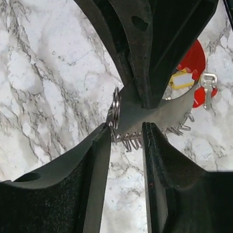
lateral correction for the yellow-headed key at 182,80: right by 7.3 cm
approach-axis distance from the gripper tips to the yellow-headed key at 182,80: 18.4 cm
